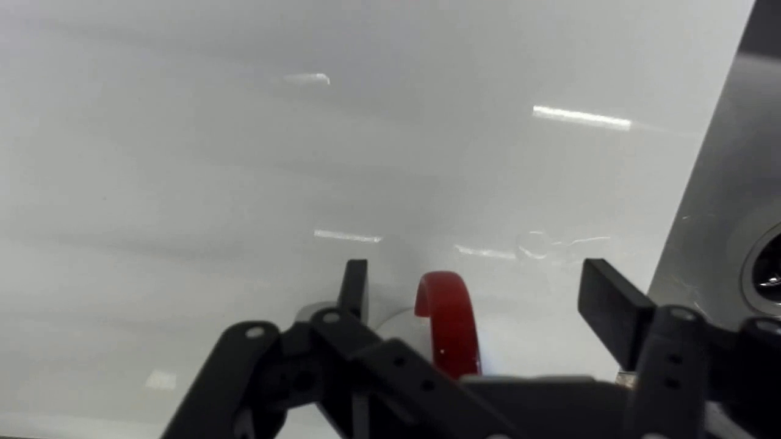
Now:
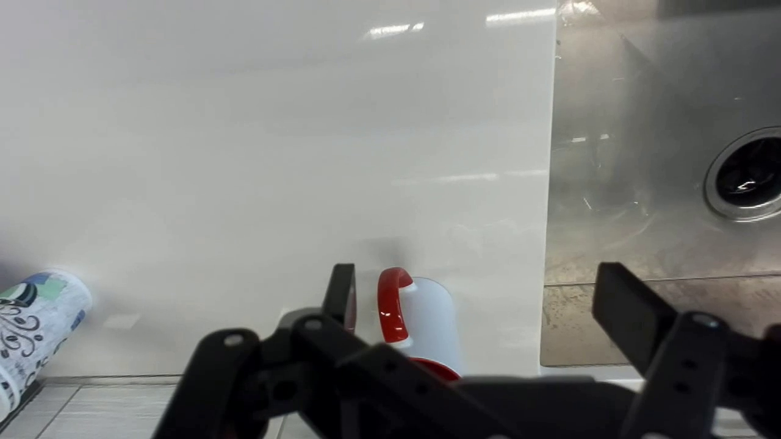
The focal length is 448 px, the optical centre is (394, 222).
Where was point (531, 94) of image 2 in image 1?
[702, 43]
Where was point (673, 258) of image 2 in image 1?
hidden
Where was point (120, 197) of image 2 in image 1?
out of view
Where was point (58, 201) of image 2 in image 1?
out of view
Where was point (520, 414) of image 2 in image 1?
on the gripper
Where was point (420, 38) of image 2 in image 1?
out of view
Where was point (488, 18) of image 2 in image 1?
out of view
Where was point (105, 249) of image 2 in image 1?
out of view
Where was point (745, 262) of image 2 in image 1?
hidden
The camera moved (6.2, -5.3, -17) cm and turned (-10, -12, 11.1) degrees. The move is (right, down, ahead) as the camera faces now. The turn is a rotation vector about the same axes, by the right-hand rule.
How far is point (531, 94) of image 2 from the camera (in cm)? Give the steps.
In image 1: (702, 43)
Lens distortion: small
With the camera's turn undone = (702, 43) rotated by (10, 12, -11.1) degrees = (851, -194)
Shift in x = 851 - 531 = 320 px
Pixels from centre = 851 - 394 = 457 px
Depth = (focal length * move right - pixels from centre * move ahead) / shift = (448 * 6.2 - 457 * (-17)) / 320 = (2777.6 - (-7769)) / 320 = 10546.6 / 320 = 33.0 cm
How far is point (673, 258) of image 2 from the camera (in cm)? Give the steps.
In image 1: hidden, so can't triangulate
Estimated depth: about 57.9 cm
